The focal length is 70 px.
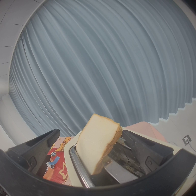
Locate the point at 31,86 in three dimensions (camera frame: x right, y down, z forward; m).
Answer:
(-1.255, -0.231, 0.894)

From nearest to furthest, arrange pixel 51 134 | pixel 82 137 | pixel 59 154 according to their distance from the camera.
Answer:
1. pixel 51 134
2. pixel 82 137
3. pixel 59 154

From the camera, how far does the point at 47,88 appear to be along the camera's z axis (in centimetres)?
86.7

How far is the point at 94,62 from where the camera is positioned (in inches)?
24.50

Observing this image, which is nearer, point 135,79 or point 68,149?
point 68,149

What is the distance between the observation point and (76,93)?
2.635 ft

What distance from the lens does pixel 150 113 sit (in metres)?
0.78

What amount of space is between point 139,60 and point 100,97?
560 mm

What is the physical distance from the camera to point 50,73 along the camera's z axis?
78.0 centimetres

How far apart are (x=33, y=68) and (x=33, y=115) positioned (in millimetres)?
1453

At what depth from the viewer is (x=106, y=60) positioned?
1.937 ft

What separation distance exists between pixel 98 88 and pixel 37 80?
0.99 m

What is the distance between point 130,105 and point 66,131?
1.26 metres

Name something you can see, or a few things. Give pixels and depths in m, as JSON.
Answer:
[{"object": "bread", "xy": [97, 143], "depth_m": 0.083}]

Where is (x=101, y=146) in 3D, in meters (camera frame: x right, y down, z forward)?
(0.007, 0.064, 0.076)

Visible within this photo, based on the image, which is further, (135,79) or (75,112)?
(75,112)

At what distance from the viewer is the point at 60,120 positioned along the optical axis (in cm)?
105.6

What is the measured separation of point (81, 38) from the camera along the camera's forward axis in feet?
1.73
